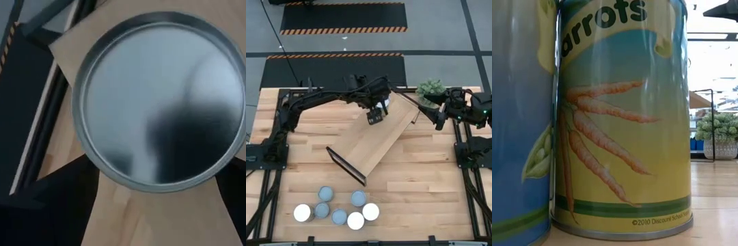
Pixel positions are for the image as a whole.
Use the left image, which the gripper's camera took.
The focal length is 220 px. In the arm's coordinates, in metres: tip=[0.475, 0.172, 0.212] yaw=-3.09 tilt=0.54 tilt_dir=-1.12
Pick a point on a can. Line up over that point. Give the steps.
Can: pixel (160, 95)
Spot straight below the gripper: (161, 163)
Error right in the image ≈ 0.005 m
Error up in the image ≈ 0.025 m
Image right, in the arm's axes = (cos(yaw), sin(yaw)) = (cos(-3.09), sin(-3.09)) = (-0.999, -0.052)
Image up, in the arm's axes = (-sin(yaw), cos(yaw)) = (0.052, -0.999)
Move = error right × image right + error up × image up = 0.005 × (-0.999, -0.052) + 0.025 × (0.052, -0.999) = (-0.004, -0.025) m
Goal = tip + move = (0.475, 0.172) + (-0.004, -0.025) = (0.471, 0.147) m
Length of the move = √((-0.004)² + (-0.025)²) = 0.025 m
Lined up before the move (within 0.02 m)? 0.025 ≥ 0.02, so no
